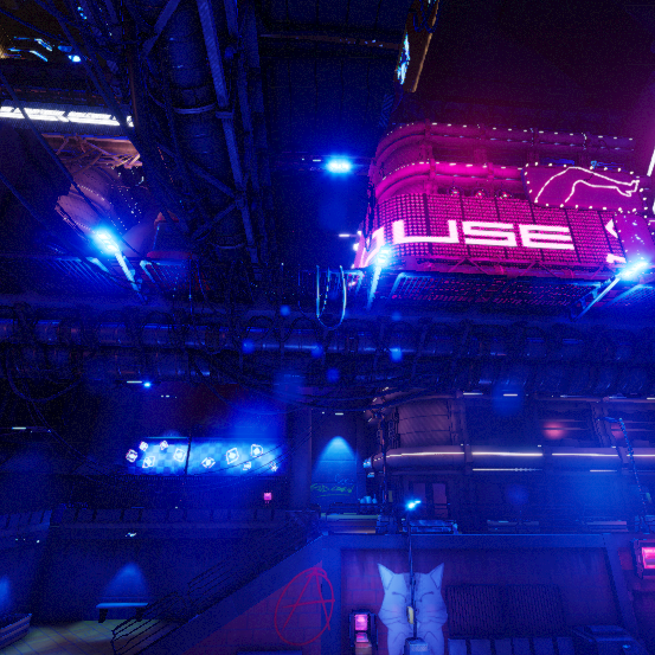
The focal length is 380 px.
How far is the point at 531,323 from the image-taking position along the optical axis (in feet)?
44.7

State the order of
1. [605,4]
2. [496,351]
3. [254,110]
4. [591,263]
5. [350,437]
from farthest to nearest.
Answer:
[605,4]
[350,437]
[591,263]
[496,351]
[254,110]

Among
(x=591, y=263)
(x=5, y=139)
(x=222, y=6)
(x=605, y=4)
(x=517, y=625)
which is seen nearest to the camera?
(x=222, y=6)

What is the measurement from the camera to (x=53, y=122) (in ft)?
129

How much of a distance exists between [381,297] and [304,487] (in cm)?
1985

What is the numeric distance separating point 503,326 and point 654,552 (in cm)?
1318

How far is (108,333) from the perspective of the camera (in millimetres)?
13293

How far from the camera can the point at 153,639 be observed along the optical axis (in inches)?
685

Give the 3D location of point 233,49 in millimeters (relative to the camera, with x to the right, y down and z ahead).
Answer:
(-2067, -6161, 8463)

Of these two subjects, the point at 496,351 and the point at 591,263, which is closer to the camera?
the point at 496,351

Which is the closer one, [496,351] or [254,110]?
[254,110]

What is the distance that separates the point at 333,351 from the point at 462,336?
4.68 metres

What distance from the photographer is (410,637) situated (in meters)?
15.0

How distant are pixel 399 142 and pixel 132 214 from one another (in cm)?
3783

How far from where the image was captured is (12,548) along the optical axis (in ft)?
60.0

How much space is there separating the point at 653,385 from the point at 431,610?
13.0 m

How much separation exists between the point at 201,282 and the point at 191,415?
23.5 m

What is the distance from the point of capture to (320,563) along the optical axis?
15913mm

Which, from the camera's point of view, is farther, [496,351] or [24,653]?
[24,653]

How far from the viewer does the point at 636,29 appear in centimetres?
4186

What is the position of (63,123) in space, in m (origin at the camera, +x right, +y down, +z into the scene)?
(-27.15, -20.93, 39.52)

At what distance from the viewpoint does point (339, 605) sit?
15.3 metres

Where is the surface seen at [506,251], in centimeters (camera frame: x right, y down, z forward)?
(1339, -565, 2816)
